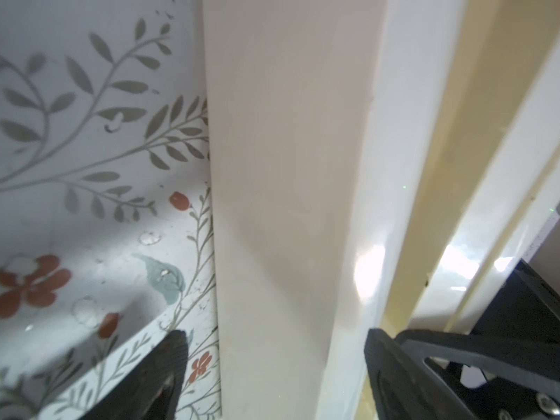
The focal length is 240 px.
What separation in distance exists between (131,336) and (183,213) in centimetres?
5.2

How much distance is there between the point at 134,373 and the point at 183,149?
7.1 cm

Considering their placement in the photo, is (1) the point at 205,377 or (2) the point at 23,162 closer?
(2) the point at 23,162

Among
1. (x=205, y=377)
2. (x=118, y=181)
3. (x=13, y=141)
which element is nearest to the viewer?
(x=13, y=141)

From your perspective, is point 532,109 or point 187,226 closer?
point 532,109

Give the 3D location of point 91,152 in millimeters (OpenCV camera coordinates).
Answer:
(-57, -16, 71)

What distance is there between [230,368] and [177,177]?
11.5 centimetres

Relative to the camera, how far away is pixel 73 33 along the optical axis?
6.2 cm

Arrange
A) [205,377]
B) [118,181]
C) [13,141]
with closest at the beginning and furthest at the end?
[13,141], [118,181], [205,377]

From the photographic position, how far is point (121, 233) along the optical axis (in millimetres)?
84

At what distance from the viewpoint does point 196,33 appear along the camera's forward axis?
0.084 meters

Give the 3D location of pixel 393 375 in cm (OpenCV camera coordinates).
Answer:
(3.7, 5.0, 7.5)

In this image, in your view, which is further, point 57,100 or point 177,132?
point 177,132

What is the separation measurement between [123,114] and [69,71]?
0.049ft

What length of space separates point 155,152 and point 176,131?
11 millimetres

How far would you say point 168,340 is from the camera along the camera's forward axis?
0.081 metres

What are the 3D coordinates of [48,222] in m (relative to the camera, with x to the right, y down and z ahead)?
(-0.066, 0.003, 0.068)

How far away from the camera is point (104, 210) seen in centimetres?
7.8

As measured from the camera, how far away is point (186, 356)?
8.8 centimetres

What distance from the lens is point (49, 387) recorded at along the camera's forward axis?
0.080 m

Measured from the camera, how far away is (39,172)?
63 mm

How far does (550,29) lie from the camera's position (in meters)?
0.056

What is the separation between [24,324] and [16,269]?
0.017m
